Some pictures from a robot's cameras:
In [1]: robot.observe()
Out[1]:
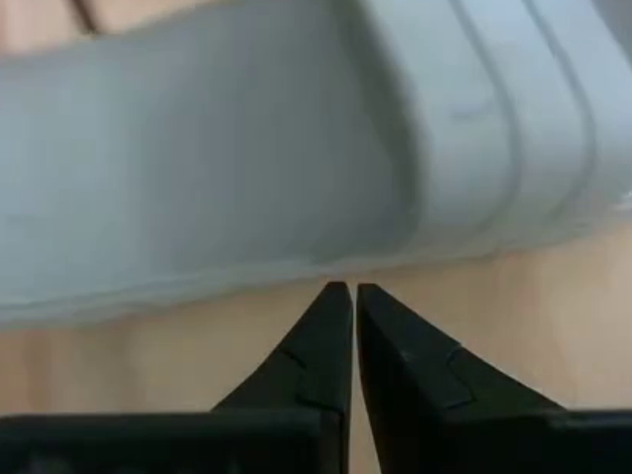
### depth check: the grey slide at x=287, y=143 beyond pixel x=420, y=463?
Yes

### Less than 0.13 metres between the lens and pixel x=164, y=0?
No

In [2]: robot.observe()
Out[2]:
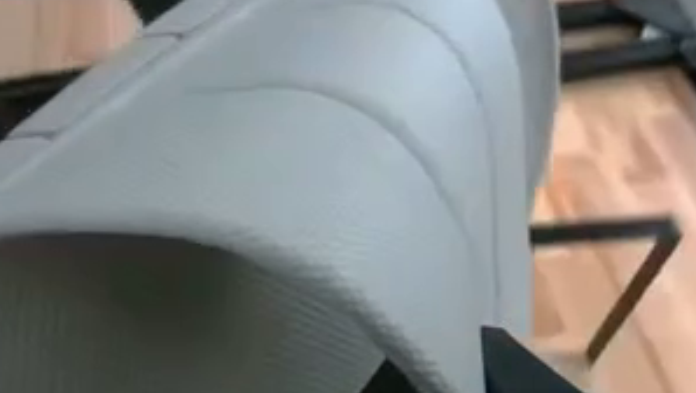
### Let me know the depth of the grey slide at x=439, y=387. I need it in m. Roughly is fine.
The grey slide at x=439, y=387 appears at a camera distance of 0.08 metres.

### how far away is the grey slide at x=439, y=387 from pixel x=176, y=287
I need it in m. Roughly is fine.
distance from pixel x=176, y=287 to the grey slide at x=439, y=387 is roughly 0.06 metres

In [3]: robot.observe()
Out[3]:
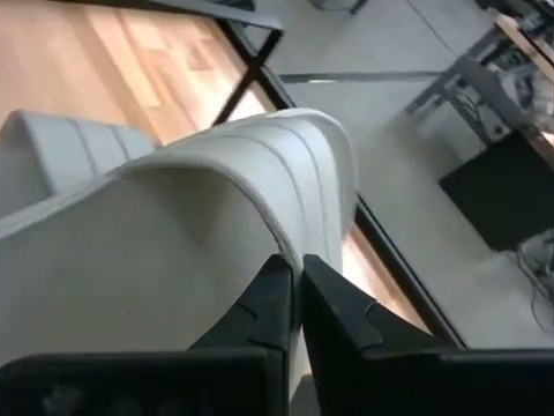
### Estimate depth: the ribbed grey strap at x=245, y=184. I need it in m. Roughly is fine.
The ribbed grey strap at x=245, y=184 is at a depth of 0.10 metres.

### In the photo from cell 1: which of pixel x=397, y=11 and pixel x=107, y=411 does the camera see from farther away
Of pixel x=397, y=11 and pixel x=107, y=411, the camera is farther from pixel x=107, y=411.

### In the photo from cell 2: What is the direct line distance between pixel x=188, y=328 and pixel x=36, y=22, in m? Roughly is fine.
A straight line from pixel x=188, y=328 to pixel x=36, y=22 would be 0.58 metres long.

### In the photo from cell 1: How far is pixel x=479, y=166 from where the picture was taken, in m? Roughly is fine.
Pixel x=479, y=166 sits 0.11 metres from the camera.

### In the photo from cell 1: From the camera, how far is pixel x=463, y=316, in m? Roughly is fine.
From where the picture was taken, pixel x=463, y=316 is about 0.20 metres away.

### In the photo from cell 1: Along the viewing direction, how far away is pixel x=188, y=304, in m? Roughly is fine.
The picture puts pixel x=188, y=304 at a depth of 0.20 metres.

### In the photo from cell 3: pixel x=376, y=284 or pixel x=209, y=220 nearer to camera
Between pixel x=376, y=284 and pixel x=209, y=220, the one closer to the camera is pixel x=209, y=220.

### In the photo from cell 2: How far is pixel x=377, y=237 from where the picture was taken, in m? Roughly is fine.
The z-distance from the camera to pixel x=377, y=237 is 0.09 metres.

